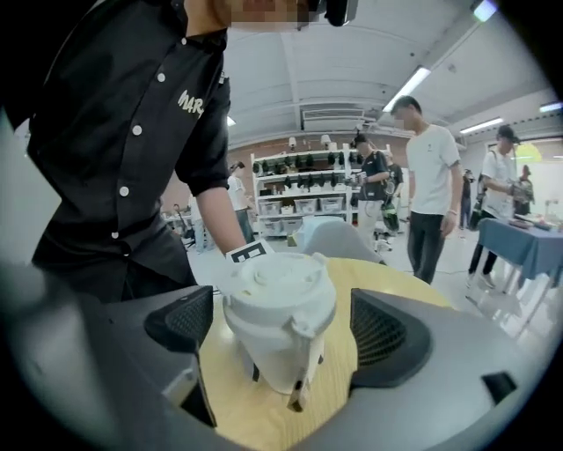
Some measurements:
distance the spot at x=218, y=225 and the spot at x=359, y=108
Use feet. 11.1 ft
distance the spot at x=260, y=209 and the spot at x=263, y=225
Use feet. 1.3 ft
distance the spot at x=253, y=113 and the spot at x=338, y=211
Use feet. 8.6 ft
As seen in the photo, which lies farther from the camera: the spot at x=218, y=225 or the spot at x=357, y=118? The spot at x=357, y=118
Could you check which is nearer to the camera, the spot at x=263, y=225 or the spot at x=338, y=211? The spot at x=338, y=211
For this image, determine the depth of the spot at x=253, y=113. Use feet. 7.1 ft
